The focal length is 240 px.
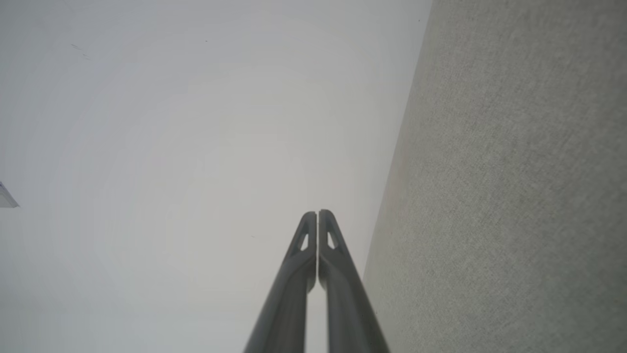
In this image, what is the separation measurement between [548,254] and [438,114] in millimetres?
166

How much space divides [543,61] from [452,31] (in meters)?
0.130

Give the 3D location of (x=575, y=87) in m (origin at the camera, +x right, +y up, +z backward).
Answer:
(0.136, 0.047, -0.116)

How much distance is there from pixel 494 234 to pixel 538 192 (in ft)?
0.154

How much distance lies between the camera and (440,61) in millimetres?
261

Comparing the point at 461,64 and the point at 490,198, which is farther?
the point at 461,64

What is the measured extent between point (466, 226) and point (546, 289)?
7.4 cm

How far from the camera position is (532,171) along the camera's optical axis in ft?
0.463

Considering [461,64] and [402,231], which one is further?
[402,231]

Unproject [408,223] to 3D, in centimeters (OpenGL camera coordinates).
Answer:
(12.9, -6.4, -32.4)

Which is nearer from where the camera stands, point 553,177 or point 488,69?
point 553,177

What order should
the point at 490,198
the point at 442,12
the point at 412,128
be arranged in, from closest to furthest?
the point at 490,198, the point at 442,12, the point at 412,128

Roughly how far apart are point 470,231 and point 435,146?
101 mm

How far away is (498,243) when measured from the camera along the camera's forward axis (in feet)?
0.542

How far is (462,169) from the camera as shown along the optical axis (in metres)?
0.209

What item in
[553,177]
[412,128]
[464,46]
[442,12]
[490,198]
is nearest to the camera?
[553,177]

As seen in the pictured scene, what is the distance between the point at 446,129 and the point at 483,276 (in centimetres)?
13.7

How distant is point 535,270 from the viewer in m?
0.138

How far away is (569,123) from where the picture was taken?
0.120 metres

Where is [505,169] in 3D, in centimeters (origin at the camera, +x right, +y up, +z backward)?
(13.2, 0.5, -16.2)

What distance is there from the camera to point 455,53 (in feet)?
0.751

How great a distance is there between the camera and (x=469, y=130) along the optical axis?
0.201 metres

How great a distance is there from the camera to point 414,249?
0.991 feet
